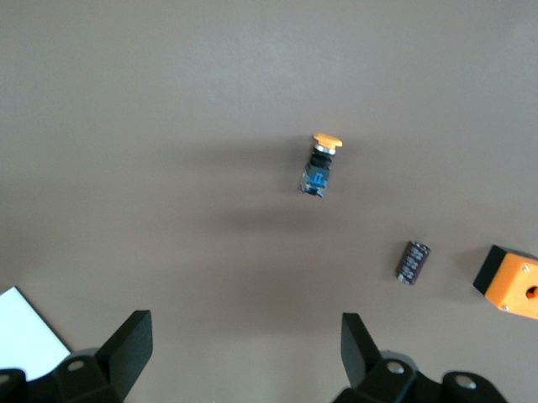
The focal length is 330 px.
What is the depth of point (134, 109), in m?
0.44
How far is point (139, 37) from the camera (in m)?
0.42
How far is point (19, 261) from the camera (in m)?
0.51
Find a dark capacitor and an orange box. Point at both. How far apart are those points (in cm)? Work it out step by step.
Dark capacitor: at (414, 261), depth: about 48.6 cm
Orange box: at (509, 281), depth: about 45.7 cm
Offset in the image plane: about 12.7 cm
Depth offset = 48.6 - 45.7 = 2.9 cm
Total distance = sqrt(offset in the image plane^2 + depth offset^2) = sqrt(12.7^2 + 2.9^2) = 13.0 cm
